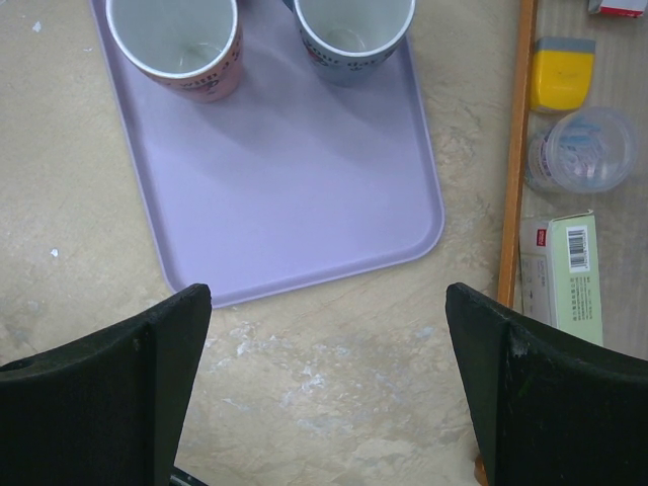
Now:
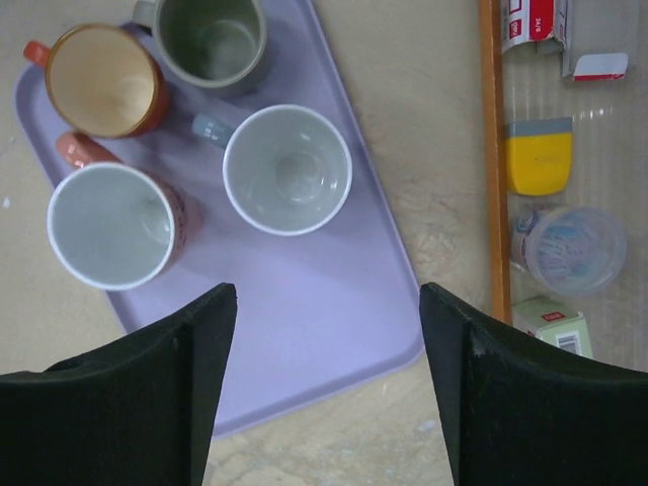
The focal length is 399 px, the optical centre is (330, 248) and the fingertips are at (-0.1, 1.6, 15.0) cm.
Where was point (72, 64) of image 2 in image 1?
out of view
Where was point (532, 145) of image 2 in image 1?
[558, 59]
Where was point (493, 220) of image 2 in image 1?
[514, 130]
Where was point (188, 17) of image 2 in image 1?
out of view
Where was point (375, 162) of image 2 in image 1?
[414, 58]
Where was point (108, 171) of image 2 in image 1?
out of view
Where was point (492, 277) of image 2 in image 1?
[506, 190]
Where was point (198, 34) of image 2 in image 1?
out of view
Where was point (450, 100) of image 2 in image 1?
[486, 15]
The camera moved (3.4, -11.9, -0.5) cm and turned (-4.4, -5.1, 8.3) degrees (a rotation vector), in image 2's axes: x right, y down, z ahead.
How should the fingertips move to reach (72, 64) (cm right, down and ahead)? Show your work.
In image 1: out of view, so can't triangulate
Depth ≈ 23.2 cm
Right of the camera ≈ -15.3 cm
Down from the camera ≈ -10.9 cm
From the fingertips = (right, down, depth) - fingertips = (-15.3, -10.9, 23.2) - (-0.1, 1.6, 15.0) = (-15.2, -12.5, 8.2) cm
Between the fingers? no
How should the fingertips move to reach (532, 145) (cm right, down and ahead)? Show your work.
In image 1: (558, 59)
Lens distortion: small
Without the rotation = (558, 59) rotated by (4.4, 5.1, -8.3) degrees = (584, -30)
Disparity in y = -30 - 145 = -175 px
Pixels from centre = -30 - 248 = -278 px
Depth = (focal length · move down - pixels from centre · move ahead) / disparity = (399 · (-11.9) - (-278) · (-0.5)) / (-175) = (-4748.1 - 139) / (-175) = -4887.1 / (-175) = 27.9 cm
Right of the camera = (x - centre x) · depth / focal length = (532 - 330) · 27.9 / 399 = 14.1 cm
Down from the camera = (y - centre y) · depth / focal length = (145 - 248) · 27.9 / 399 = -7.2 cm
From the fingertips = (right, down, depth) - fingertips = (14.1, -7.2, 27.9) - (-0.1, 1.6, 15.0) = (14.2, -8.8, 12.9) cm
Between the fingers? no
